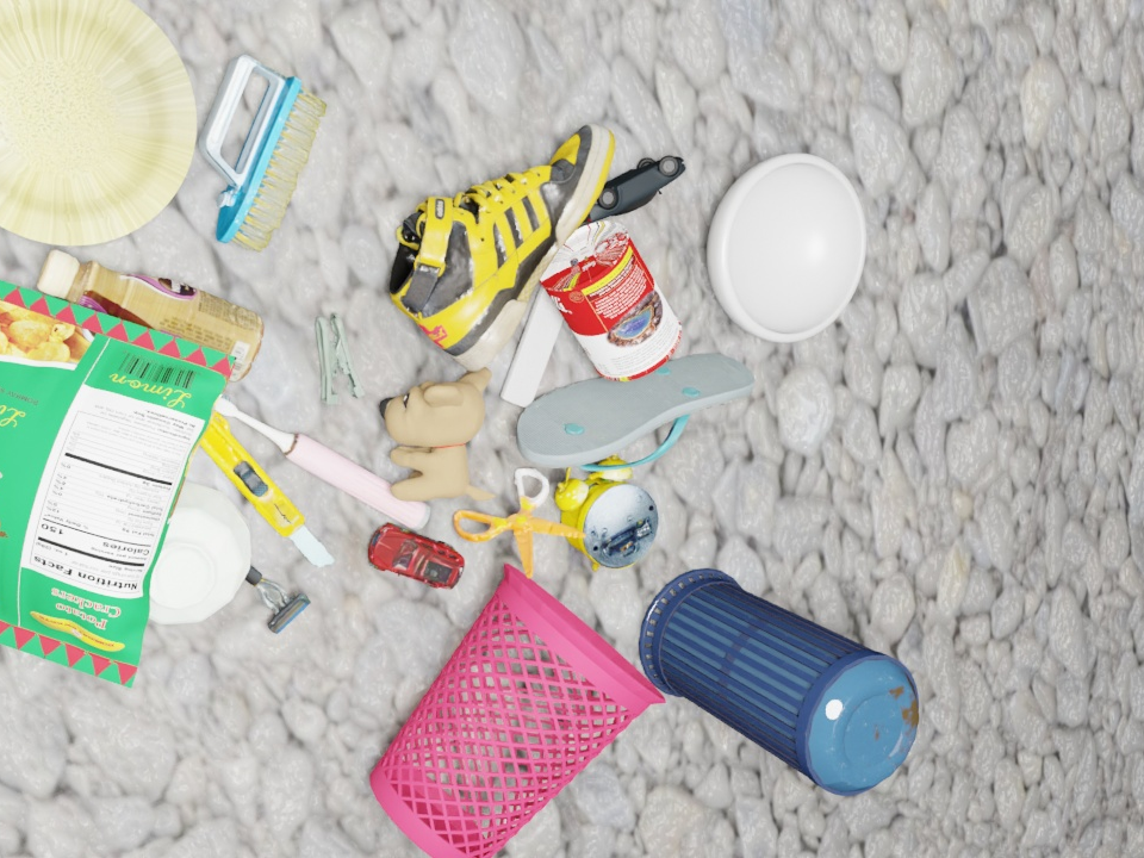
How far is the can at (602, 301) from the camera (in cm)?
96.9
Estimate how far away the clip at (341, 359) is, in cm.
92.2
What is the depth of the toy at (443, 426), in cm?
93.5
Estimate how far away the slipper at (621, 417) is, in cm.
102.0
